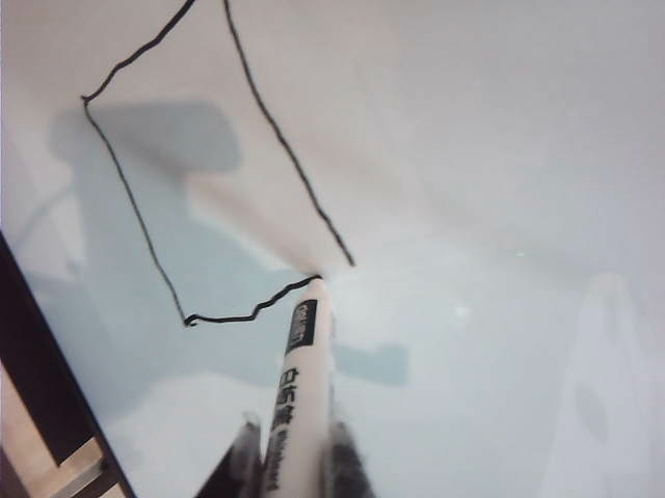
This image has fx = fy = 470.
<question>What depth would a depth sensor at the camera report for the rectangle seen at x=282, y=140? Roughly is fine. Reply in plain English.</question>
<answer>The distance from the camera to the rectangle seen at x=282, y=140 is 178 millimetres.</answer>
<question>In terms of depth, which comes first from the camera: the spot at x=74, y=29 or the spot at x=269, y=209? Reply in plain English.</question>
<answer>Between the spot at x=74, y=29 and the spot at x=269, y=209, the one more in the foreground is the spot at x=269, y=209.</answer>
<question>Depth check: is the spot at x=163, y=236 in front of the spot at x=103, y=326 from the camera's point of view?</question>
<answer>yes</answer>
<question>How far does the camera sit from the spot at x=560, y=425? Roughly is fine. Reply in plain English.</question>
<answer>From where the picture was taken, the spot at x=560, y=425 is about 152 millimetres away.</answer>
<question>Tell me how far into the scene the spot at x=513, y=443 sits, measured from the camera. Roughly is fine. Reply in plain English.</question>
<answer>From the lens, the spot at x=513, y=443 is about 164 millimetres away.</answer>
<question>Give me the depth of the spot at x=271, y=331. Roughly is fine. Reply in plain English.</question>
<answer>The camera sees the spot at x=271, y=331 at a depth of 218 millimetres.</answer>
<question>Report the point-to-point distance between the spot at x=513, y=443 and the spot at x=560, y=425. Roughly is fine. Reply in plain English.</question>
<answer>distance from the spot at x=513, y=443 to the spot at x=560, y=425 is roughly 19 millimetres</answer>
